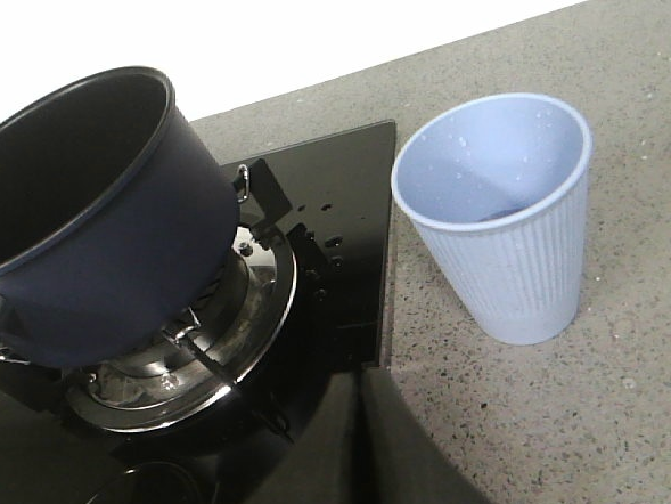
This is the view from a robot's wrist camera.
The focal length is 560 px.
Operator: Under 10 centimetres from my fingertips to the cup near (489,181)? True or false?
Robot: false
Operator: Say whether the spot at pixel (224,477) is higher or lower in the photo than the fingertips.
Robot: In the photo, the spot at pixel (224,477) appears lower than the fingertips.
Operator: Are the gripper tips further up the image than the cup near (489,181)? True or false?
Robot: False.
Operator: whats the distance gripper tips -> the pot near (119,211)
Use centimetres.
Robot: The gap is 18.5 centimetres.
